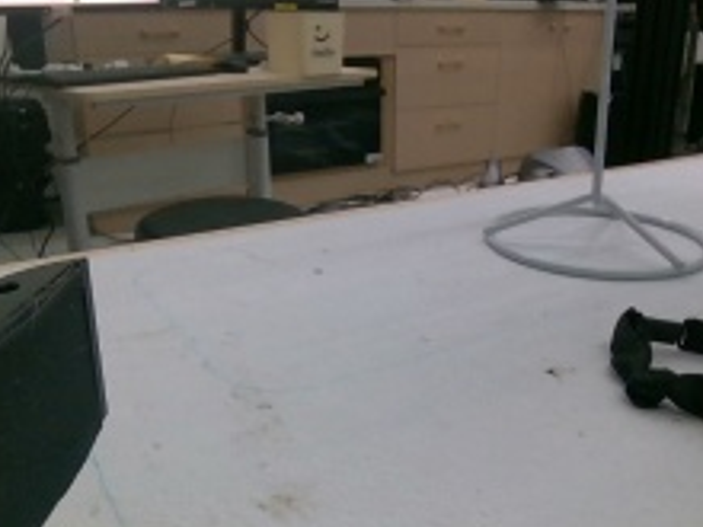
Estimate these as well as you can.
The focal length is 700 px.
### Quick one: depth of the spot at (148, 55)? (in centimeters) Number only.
244.9

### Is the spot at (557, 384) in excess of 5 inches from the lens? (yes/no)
yes

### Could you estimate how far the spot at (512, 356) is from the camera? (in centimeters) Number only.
29.2

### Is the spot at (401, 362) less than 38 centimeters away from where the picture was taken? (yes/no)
yes

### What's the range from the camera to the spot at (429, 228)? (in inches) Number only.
18.3

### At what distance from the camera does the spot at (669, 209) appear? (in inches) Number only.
19.9

